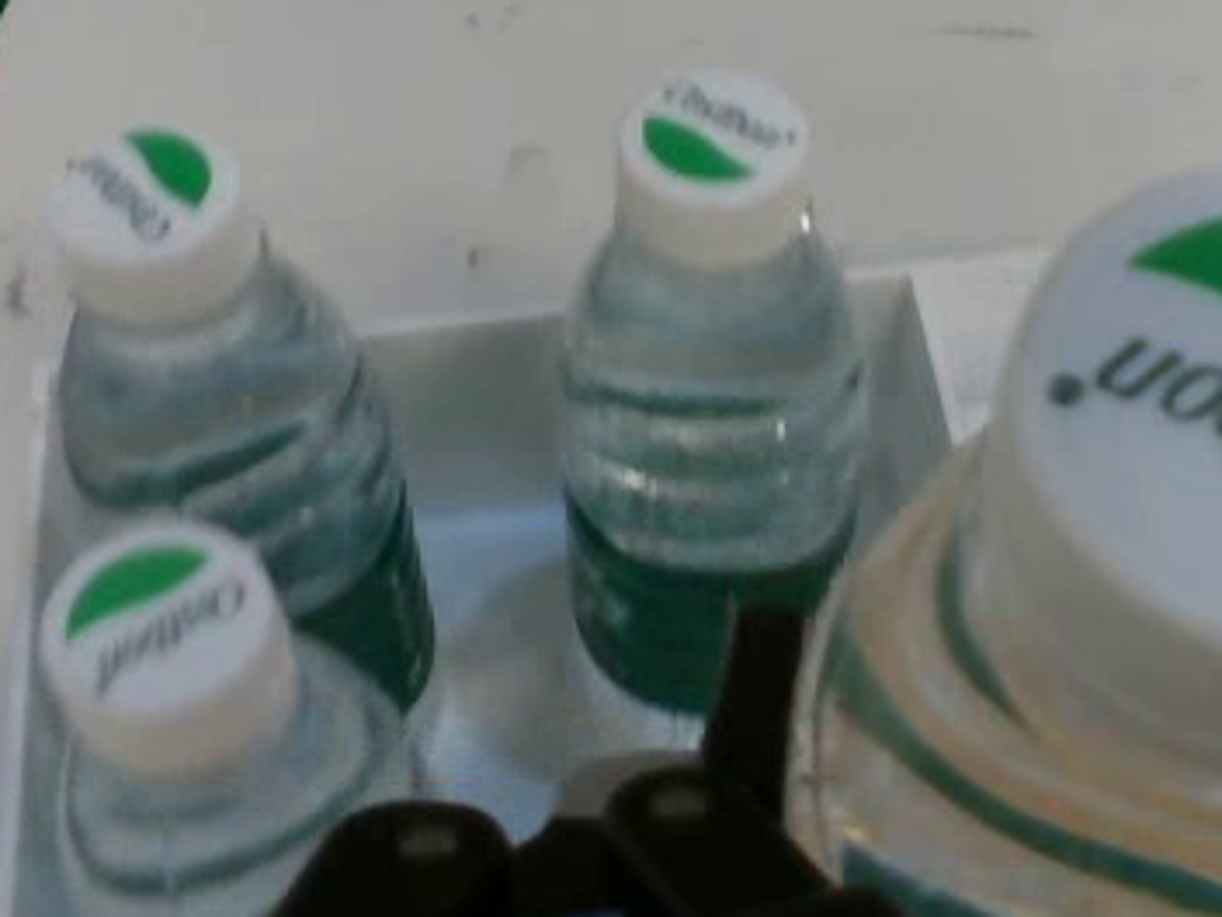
Operator: Is the white-and-green Cestbon cap @ column 164, row 644 more than 3 inches wide, edge to edge? True or false?
Robot: False.
Operator: How far does the white-and-green Cestbon cap @ column 164, row 644 lie from the point of view of this shot? A rough figure will do. Use a full sentence.
Robot: From the lens, the white-and-green Cestbon cap @ column 164, row 644 is about 11 inches away.
Operator: What's the camera's distance to the bottle @ column 227, row 738? A rough figure will do. Use a full sentence.
Robot: The bottle @ column 227, row 738 lies at roughly 11 inches from the camera.
